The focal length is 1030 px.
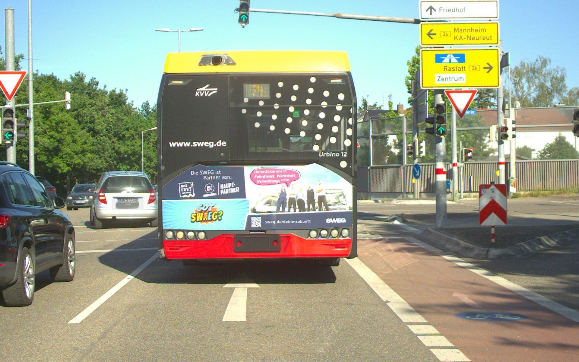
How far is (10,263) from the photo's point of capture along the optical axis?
1102 centimetres

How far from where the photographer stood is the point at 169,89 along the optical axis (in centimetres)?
1284

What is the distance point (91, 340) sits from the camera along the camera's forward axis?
9.28 metres

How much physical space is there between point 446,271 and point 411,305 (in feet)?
13.4

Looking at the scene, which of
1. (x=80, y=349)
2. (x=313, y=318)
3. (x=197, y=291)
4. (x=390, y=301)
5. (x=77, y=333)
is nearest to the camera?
(x=80, y=349)

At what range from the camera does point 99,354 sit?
28.1ft

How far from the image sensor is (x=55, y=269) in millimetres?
13436

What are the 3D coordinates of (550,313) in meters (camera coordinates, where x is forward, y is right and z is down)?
(11.19, 2.84, 1.47)

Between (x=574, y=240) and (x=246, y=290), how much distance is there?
10540 millimetres

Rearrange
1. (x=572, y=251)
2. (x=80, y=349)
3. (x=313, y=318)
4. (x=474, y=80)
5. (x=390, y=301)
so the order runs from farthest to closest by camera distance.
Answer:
(x=474, y=80) > (x=572, y=251) > (x=390, y=301) > (x=313, y=318) > (x=80, y=349)

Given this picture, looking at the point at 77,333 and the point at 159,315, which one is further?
the point at 159,315

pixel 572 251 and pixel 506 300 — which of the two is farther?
pixel 572 251

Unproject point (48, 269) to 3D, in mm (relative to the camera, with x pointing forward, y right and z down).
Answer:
(12623, -2926, 1116)

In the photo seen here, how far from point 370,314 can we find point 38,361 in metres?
3.89

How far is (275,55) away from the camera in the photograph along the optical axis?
12784 millimetres

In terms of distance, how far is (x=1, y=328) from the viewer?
10.2m

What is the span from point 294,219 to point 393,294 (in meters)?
1.53

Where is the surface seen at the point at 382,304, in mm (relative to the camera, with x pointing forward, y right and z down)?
(11818, 1091, 1448)

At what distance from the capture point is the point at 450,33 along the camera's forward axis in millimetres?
26023

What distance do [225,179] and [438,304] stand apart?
3.00 meters

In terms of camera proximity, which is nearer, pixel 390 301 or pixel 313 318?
pixel 313 318

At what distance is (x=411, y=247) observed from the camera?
19.9m

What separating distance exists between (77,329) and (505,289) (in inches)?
234
